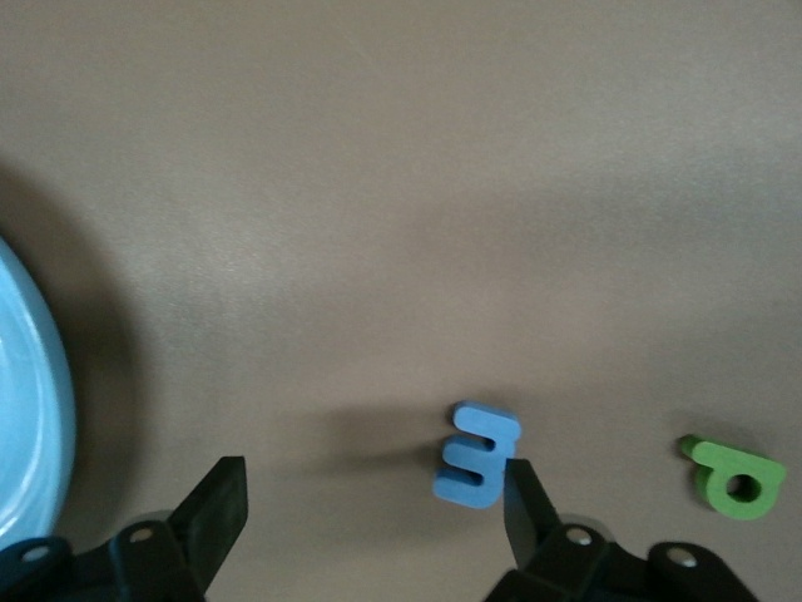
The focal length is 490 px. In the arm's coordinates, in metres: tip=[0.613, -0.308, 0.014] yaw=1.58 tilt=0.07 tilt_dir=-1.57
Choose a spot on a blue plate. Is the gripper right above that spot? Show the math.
Blue plate: pixel (38, 401)
Where the gripper would land: (380, 469)
Gap right in the picture ≈ -0.119 m
Gap up in the picture ≈ 0.030 m
Picture right, in the arm's axes = (cos(yaw), sin(yaw)) = (cos(1.58), sin(1.58)) = (-0.009, 1.000)
Picture up, in the arm's axes = (-sin(yaw), cos(yaw)) = (-1.000, -0.009)
Move = gap right · picture right + gap up · picture up = -0.119 · (-0.009, 1.000) + 0.030 · (-1.000, -0.009) = (-0.029, -0.119) m
Goal = tip + move = (0.613, -0.308) + (-0.029, -0.119) = (0.584, -0.427) m
Length of the move = √((-0.029)² + (-0.119)²) = 0.122 m
Lined up (within 0.02 m)? 0.122 ≥ 0.02, so no
